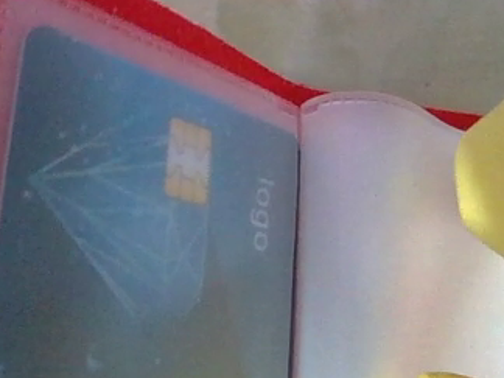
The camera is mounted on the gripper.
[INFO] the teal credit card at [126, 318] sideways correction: left by 0.8 cm
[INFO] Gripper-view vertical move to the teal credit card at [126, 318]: up
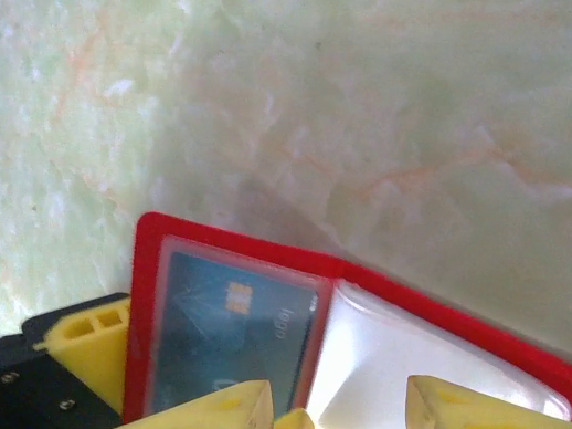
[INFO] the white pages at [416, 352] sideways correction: right by 2.4 cm
